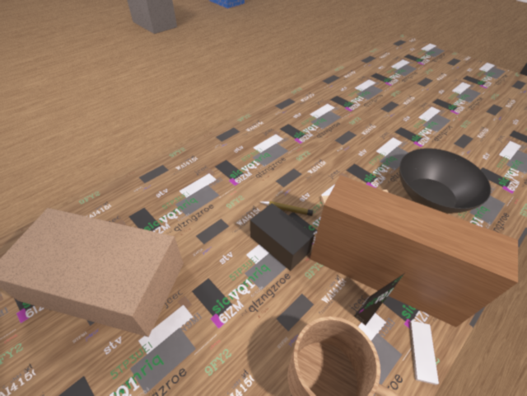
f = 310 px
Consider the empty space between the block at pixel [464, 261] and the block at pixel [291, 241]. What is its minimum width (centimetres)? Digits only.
0.4

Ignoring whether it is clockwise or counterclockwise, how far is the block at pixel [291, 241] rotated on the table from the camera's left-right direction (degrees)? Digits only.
44

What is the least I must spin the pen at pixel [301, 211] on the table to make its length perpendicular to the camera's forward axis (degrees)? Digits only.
15

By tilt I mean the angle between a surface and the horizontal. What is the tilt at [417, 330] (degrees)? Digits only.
0

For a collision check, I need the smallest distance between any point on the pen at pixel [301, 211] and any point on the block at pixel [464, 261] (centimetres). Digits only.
3.5

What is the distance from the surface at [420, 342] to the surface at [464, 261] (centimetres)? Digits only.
13.3

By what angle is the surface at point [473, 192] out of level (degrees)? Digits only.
54

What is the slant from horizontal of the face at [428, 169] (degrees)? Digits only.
48

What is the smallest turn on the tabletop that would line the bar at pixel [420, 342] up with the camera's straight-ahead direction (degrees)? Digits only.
10

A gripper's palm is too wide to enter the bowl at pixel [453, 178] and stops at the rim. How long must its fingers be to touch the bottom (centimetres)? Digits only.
4.8

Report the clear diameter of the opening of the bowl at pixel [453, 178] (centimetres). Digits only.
14.6

